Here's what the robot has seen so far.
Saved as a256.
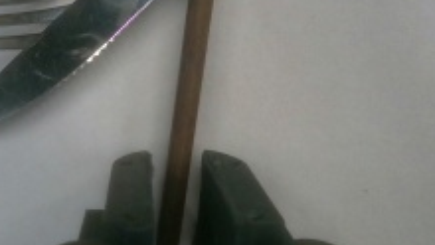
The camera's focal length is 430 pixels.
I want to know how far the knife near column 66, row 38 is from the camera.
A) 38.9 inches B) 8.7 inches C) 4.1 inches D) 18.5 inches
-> C)
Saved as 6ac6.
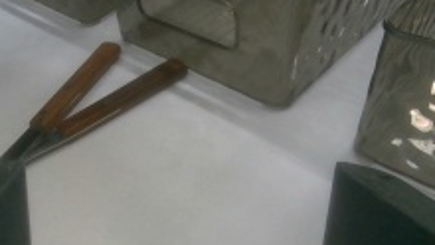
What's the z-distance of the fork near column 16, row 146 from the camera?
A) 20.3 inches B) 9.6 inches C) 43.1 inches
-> B)
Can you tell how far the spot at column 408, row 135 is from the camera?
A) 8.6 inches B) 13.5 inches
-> A)
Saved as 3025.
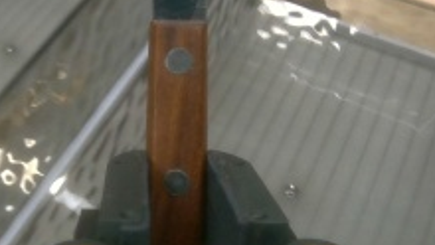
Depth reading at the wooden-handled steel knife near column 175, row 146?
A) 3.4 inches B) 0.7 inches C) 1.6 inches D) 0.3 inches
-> A)
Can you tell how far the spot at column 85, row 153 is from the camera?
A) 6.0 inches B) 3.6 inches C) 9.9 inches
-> A)
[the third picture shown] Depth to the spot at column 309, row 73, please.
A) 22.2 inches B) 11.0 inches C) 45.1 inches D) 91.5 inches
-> B)
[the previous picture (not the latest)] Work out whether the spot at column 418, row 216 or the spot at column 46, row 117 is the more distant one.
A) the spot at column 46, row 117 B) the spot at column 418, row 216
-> A)
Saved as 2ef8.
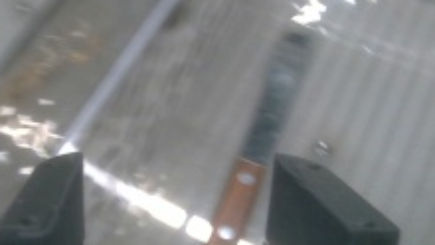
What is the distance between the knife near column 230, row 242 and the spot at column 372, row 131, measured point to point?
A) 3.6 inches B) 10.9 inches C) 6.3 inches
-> A)
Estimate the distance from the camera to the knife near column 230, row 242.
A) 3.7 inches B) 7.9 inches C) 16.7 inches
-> B)
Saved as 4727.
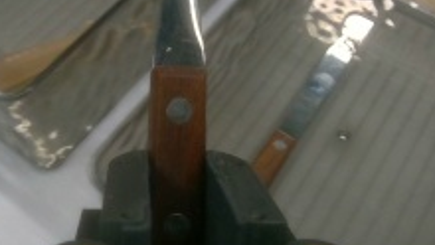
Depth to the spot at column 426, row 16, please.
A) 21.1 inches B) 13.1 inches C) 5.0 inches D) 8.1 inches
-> B)
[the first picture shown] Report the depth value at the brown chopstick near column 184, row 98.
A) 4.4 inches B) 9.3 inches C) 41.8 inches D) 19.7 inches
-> A)
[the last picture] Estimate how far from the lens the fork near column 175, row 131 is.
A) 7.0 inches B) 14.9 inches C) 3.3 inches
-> C)
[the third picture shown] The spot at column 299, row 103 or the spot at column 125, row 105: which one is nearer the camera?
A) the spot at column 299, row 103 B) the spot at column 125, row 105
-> B)
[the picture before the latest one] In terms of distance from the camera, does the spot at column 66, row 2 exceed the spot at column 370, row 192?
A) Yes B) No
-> A)
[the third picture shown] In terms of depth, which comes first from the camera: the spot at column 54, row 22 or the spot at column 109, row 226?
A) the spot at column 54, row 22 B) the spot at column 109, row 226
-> B)
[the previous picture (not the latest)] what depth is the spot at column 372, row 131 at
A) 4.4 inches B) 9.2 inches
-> B)
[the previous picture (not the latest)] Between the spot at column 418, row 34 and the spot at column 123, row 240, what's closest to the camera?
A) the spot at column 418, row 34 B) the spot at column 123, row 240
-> B)
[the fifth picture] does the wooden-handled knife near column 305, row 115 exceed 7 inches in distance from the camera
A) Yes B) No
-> A)
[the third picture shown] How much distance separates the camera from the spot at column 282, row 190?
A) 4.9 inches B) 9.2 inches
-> B)
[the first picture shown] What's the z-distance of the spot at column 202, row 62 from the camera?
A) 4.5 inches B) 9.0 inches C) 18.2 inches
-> A)
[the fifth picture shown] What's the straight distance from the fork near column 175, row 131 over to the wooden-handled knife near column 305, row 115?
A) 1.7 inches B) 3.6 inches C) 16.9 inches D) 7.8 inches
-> D)
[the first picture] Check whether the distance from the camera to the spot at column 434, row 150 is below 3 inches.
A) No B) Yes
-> A)
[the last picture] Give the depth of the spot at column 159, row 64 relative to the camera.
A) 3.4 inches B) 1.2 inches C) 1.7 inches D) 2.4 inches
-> A)
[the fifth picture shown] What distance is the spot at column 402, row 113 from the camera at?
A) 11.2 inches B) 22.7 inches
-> A)
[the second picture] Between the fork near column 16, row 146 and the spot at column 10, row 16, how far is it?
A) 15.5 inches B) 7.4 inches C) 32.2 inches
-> B)
